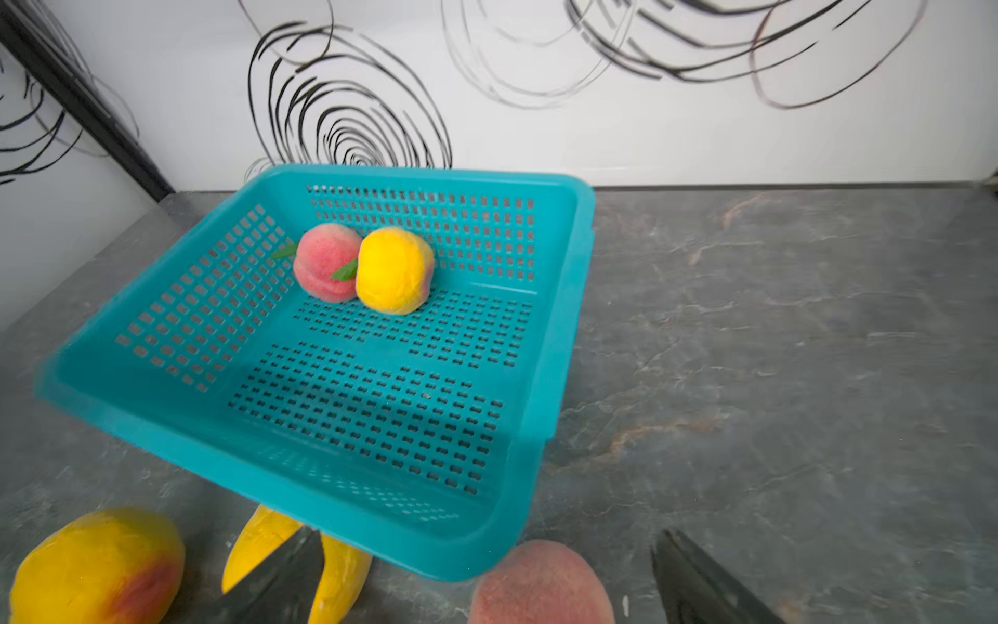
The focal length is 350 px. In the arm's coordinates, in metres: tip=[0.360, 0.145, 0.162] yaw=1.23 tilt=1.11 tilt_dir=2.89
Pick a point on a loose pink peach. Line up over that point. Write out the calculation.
Loose pink peach: at (539, 583)
Where the gripper would land: (526, 536)
Error right in the picture ≈ 0.002 m
Error up in the picture ≈ -0.013 m
Picture right, in the arm's axes = (cos(yaw), sin(yaw)) = (cos(1.23), sin(1.23)) = (0.334, 0.942)
Picture up, in the arm's axes = (-sin(yaw), cos(yaw)) = (-0.942, 0.334)
Move = error right * picture right + error up * picture up = 0.002 * (0.334, 0.942) + (-0.013) * (-0.942, 0.334) = (0.013, -0.002) m
New position = tip + move = (0.360, 0.145) + (0.013, -0.002) = (0.373, 0.143) m
Distance to move = sqrt(0.013^2 + (-0.002)^2) = 0.013 m
Lined up to begin with (within 0.02 m)? 0.013 < 0.02, so yes
